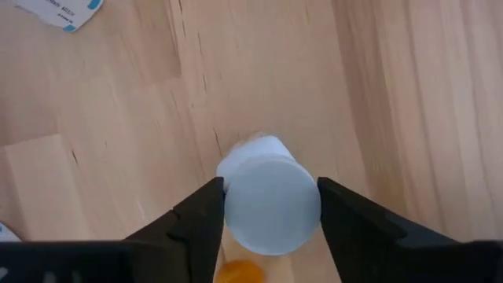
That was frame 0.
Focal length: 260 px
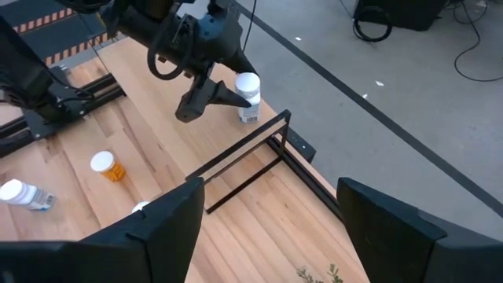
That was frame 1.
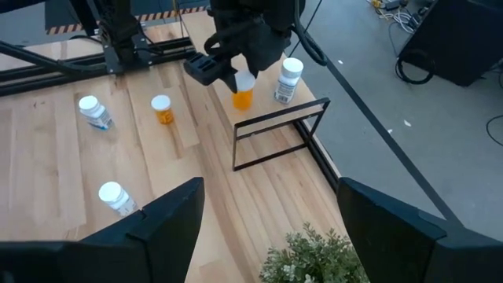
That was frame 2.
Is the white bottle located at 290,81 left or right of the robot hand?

right

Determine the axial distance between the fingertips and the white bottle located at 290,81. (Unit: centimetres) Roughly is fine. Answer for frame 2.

40

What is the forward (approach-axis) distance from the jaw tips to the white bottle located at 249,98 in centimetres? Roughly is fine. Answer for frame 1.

31

